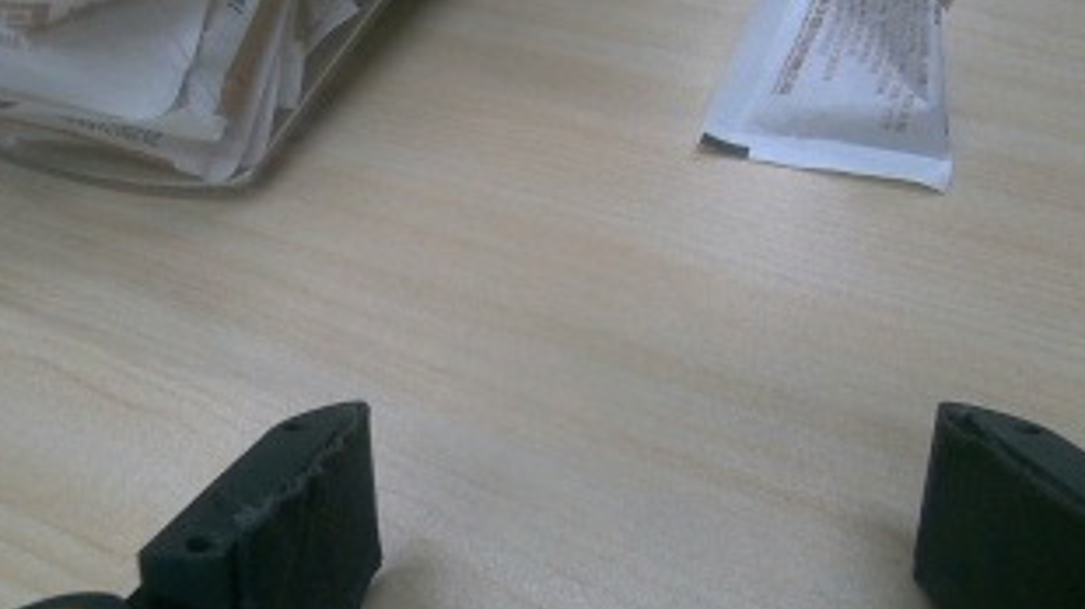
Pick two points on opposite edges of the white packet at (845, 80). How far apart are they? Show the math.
Physical size ≈ 4.5 cm
Endpoints: (727, 78), (944, 82)
Size in the image = √((944 − 727)² + (82 − 78)²) = 217 px
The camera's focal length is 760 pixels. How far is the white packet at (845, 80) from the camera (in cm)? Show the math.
Distance = focal length × physical size ÷ size in the image = 760 × 4.5 ÷ 217 = 15.8 cm
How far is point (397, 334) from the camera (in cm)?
13.1
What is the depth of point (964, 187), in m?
0.147
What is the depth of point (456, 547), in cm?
10.9
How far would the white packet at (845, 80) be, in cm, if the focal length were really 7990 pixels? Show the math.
Distance = focal length × physical size ÷ size in the image = 7990 × 4.5 ÷ 217 = 165.7 cm
